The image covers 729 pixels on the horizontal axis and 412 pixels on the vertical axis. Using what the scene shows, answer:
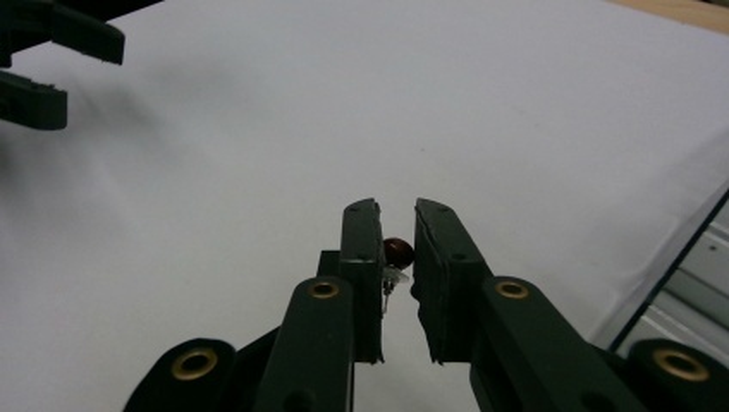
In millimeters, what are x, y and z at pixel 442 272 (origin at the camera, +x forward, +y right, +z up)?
(76, 16, -14)

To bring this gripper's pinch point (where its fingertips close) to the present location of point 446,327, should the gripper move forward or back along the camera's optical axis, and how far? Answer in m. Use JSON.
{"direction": "back", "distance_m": 0.036}

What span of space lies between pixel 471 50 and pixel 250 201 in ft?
0.695

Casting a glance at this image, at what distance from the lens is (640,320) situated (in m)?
0.156

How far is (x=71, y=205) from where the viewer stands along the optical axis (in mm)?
230

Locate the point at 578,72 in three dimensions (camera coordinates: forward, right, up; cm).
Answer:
(26.9, 15.6, 9.6)

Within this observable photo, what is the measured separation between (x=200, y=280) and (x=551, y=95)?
0.249 m

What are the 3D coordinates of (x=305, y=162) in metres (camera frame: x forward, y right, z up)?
(0.236, -0.037, 0.027)

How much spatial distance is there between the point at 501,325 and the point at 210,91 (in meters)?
0.295

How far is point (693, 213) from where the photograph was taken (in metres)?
0.188

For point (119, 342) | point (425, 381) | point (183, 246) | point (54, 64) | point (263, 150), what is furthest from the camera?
point (54, 64)

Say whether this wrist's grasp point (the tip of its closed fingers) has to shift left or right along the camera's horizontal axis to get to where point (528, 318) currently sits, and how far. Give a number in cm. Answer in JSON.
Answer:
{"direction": "right", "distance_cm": 1.8}

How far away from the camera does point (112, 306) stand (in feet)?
0.603

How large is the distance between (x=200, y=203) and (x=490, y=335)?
0.652ft

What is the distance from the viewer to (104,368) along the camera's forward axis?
0.165 meters

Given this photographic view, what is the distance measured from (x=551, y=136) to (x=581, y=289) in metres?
0.104

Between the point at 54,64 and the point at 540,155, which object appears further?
the point at 54,64

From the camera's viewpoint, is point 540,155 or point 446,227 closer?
point 446,227

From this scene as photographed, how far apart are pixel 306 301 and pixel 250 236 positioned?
0.147 meters

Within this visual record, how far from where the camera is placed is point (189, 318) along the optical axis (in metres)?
0.177

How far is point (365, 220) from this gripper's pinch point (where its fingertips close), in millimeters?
20

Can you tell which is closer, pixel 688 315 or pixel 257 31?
pixel 688 315

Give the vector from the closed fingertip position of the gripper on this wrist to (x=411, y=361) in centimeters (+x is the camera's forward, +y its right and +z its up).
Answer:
(4.4, 1.1, -5.9)

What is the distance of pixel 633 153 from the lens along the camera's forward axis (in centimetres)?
21.7

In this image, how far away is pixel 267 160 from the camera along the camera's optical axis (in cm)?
24.0

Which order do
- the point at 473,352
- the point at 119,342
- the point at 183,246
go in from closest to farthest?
1. the point at 473,352
2. the point at 119,342
3. the point at 183,246

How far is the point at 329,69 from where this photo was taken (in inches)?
11.78
